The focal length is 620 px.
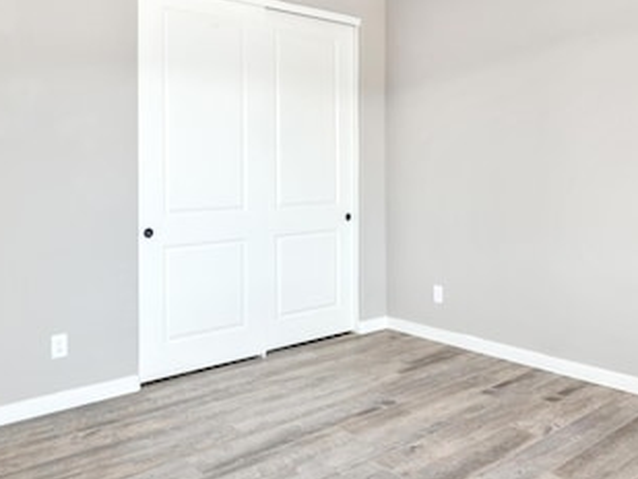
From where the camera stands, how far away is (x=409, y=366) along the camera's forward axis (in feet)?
12.9

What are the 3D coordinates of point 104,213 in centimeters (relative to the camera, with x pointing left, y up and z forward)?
(114, 15, 343)

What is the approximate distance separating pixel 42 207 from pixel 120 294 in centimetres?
63

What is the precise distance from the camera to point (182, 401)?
3482 mm

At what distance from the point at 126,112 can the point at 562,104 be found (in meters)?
2.51

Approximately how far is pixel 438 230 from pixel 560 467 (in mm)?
2066

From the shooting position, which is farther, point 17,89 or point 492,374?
point 492,374

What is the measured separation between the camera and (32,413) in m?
3.30

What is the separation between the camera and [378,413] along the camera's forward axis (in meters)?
3.23

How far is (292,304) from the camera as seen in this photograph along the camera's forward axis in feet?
14.3

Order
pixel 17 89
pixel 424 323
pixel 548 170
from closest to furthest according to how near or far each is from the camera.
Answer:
1. pixel 17 89
2. pixel 548 170
3. pixel 424 323

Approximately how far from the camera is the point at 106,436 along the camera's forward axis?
3.06m

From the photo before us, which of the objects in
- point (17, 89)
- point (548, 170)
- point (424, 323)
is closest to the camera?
point (17, 89)

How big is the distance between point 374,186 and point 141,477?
2703mm

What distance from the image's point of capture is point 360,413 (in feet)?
10.6

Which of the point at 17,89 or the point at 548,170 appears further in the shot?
the point at 548,170

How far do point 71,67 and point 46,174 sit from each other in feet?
1.87

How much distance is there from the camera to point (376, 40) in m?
4.59

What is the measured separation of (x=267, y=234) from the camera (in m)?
4.18

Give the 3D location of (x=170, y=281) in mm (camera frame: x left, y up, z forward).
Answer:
(861, -232, 3763)

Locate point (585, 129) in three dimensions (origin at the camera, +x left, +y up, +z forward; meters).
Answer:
(-1.55, 0.64, 3.43)

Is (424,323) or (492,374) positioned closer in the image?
(492,374)

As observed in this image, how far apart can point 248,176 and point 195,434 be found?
164 cm
